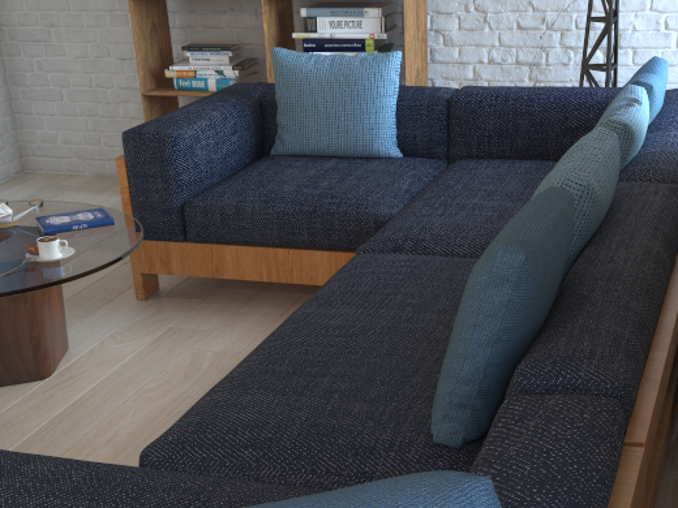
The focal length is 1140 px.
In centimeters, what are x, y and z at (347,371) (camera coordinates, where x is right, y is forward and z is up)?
(2, 259, -26)

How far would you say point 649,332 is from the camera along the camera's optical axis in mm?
2294

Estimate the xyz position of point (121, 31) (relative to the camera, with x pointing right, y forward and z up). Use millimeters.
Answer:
(-1084, 6176, 1078)

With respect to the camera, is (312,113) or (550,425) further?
(312,113)

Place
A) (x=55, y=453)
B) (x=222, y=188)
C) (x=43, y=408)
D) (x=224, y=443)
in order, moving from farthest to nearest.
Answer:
(x=222, y=188), (x=43, y=408), (x=55, y=453), (x=224, y=443)

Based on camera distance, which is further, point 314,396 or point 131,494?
point 314,396

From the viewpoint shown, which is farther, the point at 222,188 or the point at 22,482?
the point at 222,188

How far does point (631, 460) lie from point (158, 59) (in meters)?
4.42

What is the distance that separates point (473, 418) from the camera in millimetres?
2212

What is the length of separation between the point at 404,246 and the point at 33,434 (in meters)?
1.26

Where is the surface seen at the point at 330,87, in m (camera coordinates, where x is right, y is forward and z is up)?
(-0.03, 4.65, 0.62)

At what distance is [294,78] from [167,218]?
812 mm

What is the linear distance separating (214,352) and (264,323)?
0.98 ft

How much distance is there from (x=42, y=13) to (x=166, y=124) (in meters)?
2.30

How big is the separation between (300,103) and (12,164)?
2.42 metres

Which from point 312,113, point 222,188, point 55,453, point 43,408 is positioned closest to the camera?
point 55,453

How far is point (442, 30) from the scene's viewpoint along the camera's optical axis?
562 centimetres

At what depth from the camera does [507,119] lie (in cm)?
459

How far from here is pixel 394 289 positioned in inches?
123

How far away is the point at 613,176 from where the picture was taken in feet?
9.76

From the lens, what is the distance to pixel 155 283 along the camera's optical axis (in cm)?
454

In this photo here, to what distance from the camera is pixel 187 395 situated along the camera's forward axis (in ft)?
11.8

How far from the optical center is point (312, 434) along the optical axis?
231cm
